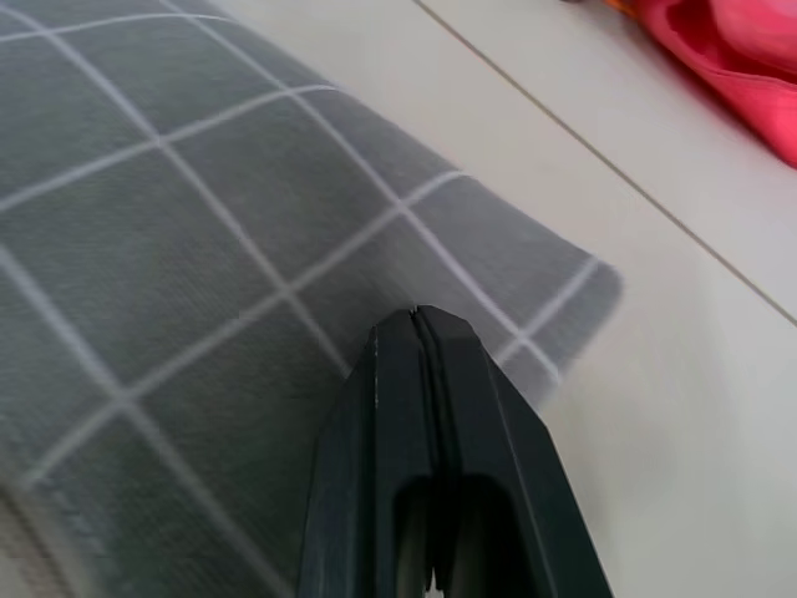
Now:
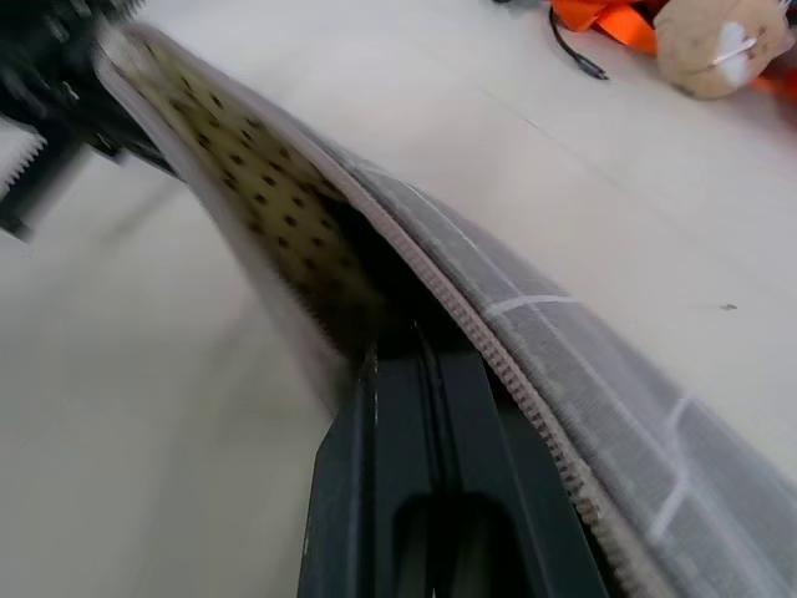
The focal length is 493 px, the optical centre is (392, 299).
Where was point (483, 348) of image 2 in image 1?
moved
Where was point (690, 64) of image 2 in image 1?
out of view
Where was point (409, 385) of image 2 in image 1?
on the gripper
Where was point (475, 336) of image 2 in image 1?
moved
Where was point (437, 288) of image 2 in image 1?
moved
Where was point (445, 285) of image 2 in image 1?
moved
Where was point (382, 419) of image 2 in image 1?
on the gripper
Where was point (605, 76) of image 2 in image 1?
out of view
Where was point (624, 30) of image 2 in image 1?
out of view
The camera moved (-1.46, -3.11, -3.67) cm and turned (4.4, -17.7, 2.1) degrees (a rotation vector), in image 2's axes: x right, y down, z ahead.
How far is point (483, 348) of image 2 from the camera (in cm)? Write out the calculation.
Match in image 1: it moved, so can't triangulate
Depth ~ 7.1 cm
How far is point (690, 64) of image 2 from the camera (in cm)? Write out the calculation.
Match in image 1: out of view, so can't triangulate
Depth ~ 35.2 cm
